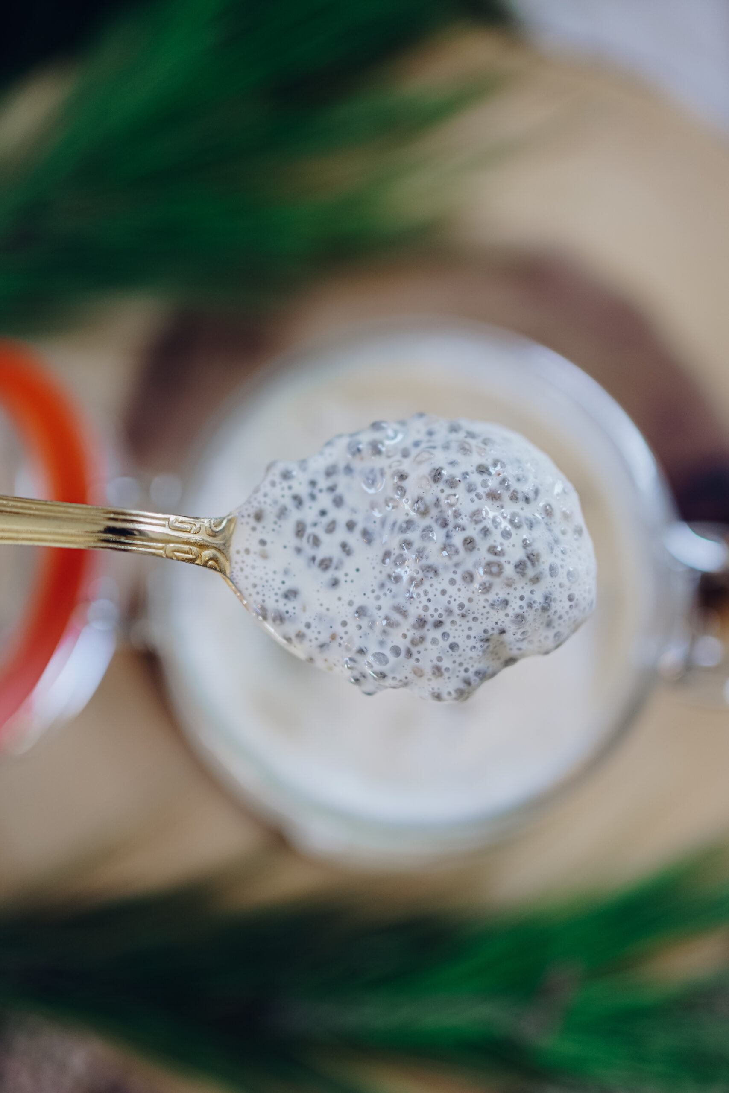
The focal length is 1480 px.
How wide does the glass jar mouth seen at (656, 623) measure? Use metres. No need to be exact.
Around 0.09 metres across.

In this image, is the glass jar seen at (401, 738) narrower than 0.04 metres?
nope

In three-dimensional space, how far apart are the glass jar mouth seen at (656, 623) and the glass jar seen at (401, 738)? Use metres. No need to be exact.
Somewhere around 0.05 metres.

